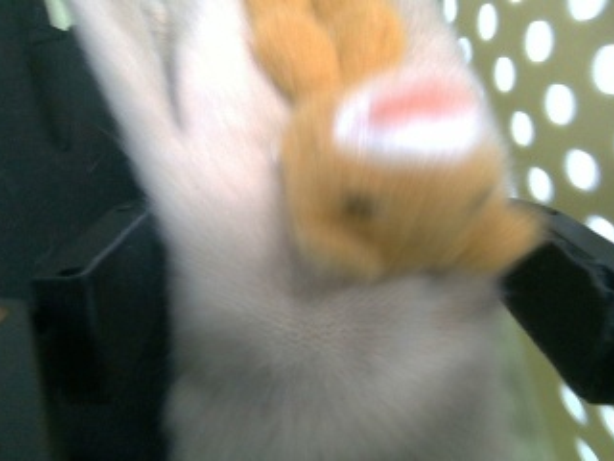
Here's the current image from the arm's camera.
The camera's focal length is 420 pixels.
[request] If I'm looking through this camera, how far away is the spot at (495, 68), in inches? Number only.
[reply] 4.3
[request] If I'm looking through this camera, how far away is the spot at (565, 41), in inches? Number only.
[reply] 3.4
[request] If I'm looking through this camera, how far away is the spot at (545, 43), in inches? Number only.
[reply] 3.6
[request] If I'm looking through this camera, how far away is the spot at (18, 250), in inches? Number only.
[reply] 4.2
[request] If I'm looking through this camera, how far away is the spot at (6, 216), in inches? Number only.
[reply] 4.3
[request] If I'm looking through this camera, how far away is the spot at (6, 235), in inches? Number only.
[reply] 4.3
